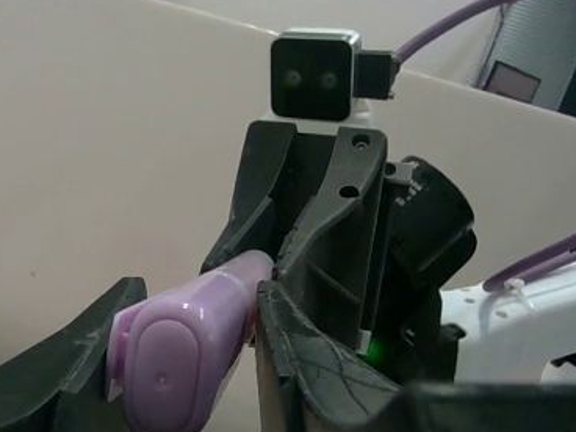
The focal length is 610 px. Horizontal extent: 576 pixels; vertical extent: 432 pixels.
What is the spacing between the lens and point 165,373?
0.102 metres

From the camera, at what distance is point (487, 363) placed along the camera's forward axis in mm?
400

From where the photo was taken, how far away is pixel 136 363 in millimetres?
103

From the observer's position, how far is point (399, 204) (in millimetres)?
349

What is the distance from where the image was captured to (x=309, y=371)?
3.49 inches

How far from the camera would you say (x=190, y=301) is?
0.354 feet

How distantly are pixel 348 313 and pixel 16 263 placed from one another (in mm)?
690

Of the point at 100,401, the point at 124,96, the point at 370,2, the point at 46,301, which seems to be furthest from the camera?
the point at 370,2

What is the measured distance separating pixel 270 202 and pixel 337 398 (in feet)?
0.564

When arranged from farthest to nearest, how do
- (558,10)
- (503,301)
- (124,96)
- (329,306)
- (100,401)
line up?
(558,10), (124,96), (503,301), (329,306), (100,401)

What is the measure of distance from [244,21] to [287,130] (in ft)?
5.668

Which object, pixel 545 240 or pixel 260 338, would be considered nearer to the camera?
pixel 260 338

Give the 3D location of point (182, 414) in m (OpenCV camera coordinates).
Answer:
(-0.018, 0.034, 0.102)

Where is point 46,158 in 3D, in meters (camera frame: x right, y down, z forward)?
(-0.316, -0.075, 0.771)

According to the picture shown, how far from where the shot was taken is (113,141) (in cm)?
76.5

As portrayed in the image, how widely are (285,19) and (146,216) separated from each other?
1.272 metres

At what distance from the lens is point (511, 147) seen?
2.466 feet

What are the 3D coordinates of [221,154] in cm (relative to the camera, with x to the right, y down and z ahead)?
(-8.4, -7.7, 76.4)

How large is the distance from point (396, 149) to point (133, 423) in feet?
2.233

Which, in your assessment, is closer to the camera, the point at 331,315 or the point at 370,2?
the point at 331,315

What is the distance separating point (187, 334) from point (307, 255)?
10.1 cm

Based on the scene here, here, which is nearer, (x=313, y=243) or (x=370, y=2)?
(x=313, y=243)

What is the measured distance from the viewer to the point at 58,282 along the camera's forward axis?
0.810 meters
